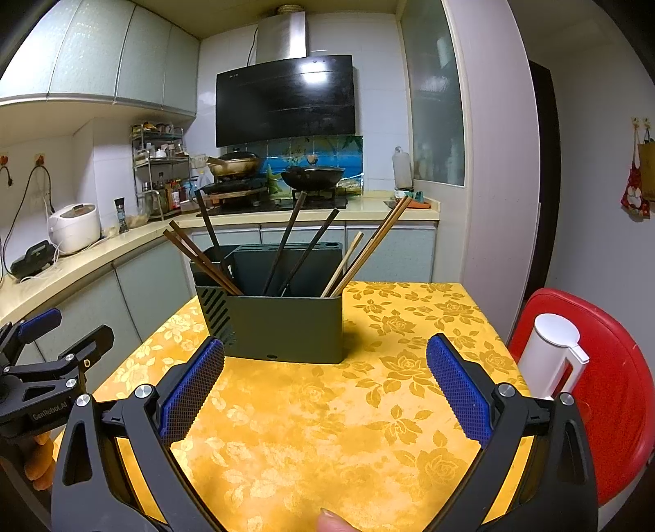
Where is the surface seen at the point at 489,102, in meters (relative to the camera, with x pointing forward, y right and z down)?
(0.537, 0.518, -0.523)

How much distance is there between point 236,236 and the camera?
107.1cm

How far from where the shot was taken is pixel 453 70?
57.9 centimetres

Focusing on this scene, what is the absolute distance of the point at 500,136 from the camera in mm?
573

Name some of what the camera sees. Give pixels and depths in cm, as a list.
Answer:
- holder [283,327]: 33.6 cm

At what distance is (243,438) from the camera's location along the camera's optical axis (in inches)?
9.09

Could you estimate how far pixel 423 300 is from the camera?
516 mm

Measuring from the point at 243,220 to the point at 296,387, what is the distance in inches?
34.54

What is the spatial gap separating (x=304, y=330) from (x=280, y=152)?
139.1cm

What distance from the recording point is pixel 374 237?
29.0cm

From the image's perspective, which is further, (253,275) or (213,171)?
(213,171)

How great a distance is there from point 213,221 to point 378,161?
39.41 inches

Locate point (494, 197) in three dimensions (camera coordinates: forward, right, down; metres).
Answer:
(0.651, 0.542, -0.228)

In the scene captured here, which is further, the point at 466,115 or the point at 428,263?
the point at 428,263

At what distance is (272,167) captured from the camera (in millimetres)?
1478

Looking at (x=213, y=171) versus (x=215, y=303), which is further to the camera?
(x=213, y=171)

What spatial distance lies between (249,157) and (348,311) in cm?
105.6

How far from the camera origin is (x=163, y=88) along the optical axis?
37.87 inches
